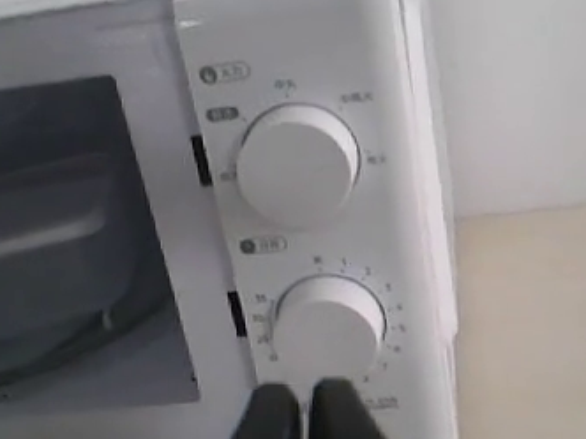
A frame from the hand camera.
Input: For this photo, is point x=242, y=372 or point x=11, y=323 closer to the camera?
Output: point x=242, y=372
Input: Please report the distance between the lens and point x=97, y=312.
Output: 52.4 centimetres
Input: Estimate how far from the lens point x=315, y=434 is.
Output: 10.1 centimetres
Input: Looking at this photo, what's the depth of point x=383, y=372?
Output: 36.5 centimetres
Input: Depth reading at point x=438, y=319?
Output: 37.9 centimetres
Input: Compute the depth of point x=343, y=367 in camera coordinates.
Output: 35.3 centimetres
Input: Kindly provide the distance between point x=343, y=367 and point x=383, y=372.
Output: 2.2 centimetres
